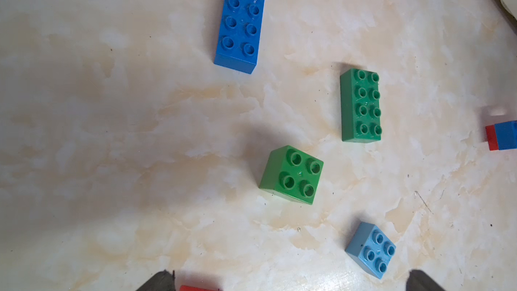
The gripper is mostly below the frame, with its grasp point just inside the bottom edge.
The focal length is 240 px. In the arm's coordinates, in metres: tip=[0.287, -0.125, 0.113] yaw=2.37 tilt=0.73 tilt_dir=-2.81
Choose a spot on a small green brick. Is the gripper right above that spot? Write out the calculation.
Small green brick: pixel (292, 169)
Where the gripper would land: (237, 242)
Offset right in the image: about 0.030 m
Offset up in the image: about 0.050 m
Image right, in the arm's axes = (cos(yaw), sin(yaw)) = (cos(2.37), sin(2.37)) = (-0.717, 0.697)
Image up, in the arm's axes = (-sin(yaw), cos(yaw)) = (-0.697, -0.717)
Move = offset right * image right + offset up * image up = 0.030 * (-0.717, 0.697) + 0.050 * (-0.697, -0.717) = (-0.056, -0.015) m
New position = tip + move = (0.287, -0.125) + (-0.056, -0.015) = (0.231, -0.140) m
Length of the move = sqrt((-0.056)^2 + (-0.015)^2) = 0.058 m
Lined up (within 0.02 m)? 0.058 >= 0.02, so no
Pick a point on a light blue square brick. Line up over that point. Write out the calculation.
Light blue square brick: pixel (369, 249)
Where the gripper would land: (237, 242)
Offset right in the image: about 0.109 m
Offset up in the image: about -0.009 m
Image right, in the arm's axes = (cos(yaw), sin(yaw)) = (cos(2.37), sin(2.37)) = (-0.717, 0.697)
Image up, in the arm's axes = (-sin(yaw), cos(yaw)) = (-0.697, -0.717)
Move = offset right * image right + offset up * image up = 0.109 * (-0.717, 0.697) + (-0.009) * (-0.697, -0.717) = (-0.072, 0.082) m
New position = tip + move = (0.287, -0.125) + (-0.072, 0.082) = (0.215, -0.043) m
Length of the move = sqrt((-0.072)^2 + 0.082^2) = 0.109 m
Lined up before moving (within 0.02 m)? 0.109 >= 0.02, so no
